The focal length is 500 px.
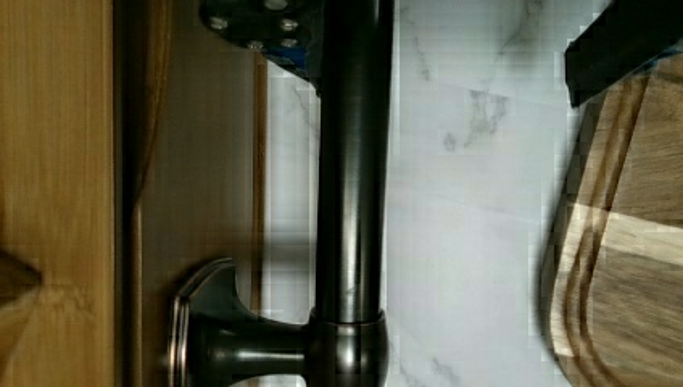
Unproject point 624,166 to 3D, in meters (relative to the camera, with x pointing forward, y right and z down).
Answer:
(0.203, 0.112, -0.009)

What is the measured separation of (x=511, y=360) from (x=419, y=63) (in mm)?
142

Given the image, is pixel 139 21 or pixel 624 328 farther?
pixel 624 328

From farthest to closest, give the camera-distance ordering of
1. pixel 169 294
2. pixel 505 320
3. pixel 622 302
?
pixel 505 320 → pixel 622 302 → pixel 169 294

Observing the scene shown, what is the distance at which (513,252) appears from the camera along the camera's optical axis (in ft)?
0.74

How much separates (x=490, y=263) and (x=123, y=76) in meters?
0.17

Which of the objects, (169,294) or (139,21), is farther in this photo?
(169,294)

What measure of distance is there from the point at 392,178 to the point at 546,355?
0.11m

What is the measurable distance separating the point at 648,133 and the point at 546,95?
4.2 cm

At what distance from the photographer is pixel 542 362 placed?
22.9 centimetres

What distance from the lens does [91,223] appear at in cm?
11.1

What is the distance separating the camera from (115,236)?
0.11 metres

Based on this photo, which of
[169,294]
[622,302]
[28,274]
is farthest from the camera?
[622,302]

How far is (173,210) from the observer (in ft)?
0.48

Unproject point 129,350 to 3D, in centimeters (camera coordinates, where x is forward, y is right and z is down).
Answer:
(12.4, -5.5, 4.0)

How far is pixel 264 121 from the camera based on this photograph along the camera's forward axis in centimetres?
22.9

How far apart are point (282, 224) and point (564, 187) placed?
0.13m

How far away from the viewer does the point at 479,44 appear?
0.714 ft

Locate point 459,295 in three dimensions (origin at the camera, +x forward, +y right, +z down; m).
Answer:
(0.230, 0.051, 0.050)

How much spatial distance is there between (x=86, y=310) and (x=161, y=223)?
0.105 ft

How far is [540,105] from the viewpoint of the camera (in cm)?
21.7

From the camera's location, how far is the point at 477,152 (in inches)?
8.77
